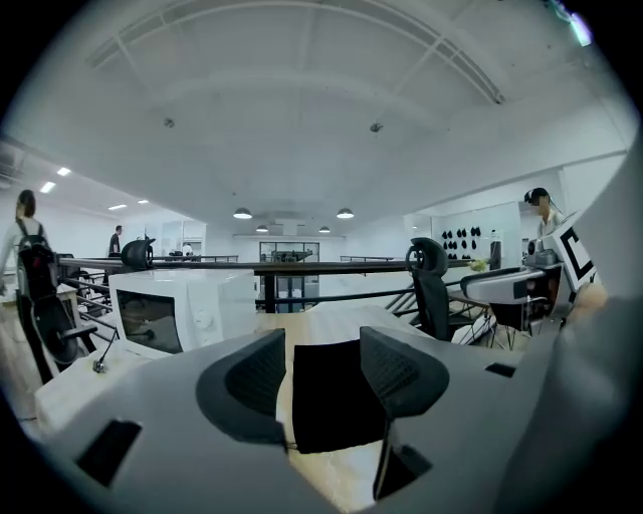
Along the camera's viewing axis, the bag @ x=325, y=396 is 0.27 m out.
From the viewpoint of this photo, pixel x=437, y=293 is 0.44 m away.
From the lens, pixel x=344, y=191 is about 4.66 m away.
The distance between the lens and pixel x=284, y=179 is 3.91 m.
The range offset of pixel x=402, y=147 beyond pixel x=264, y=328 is 2.08 m.
